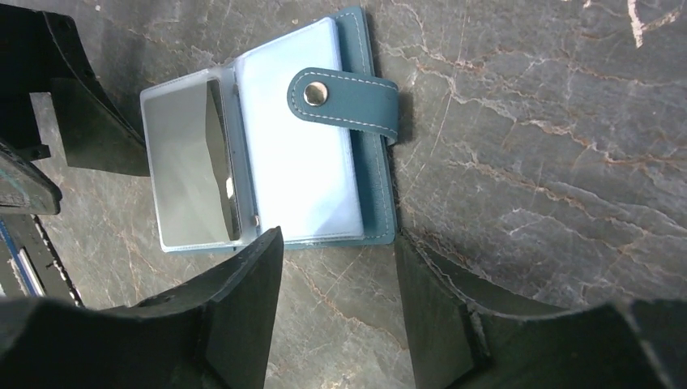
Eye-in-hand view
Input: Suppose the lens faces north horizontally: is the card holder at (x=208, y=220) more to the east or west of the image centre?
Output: West.
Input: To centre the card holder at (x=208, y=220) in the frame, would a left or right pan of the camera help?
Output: Left.
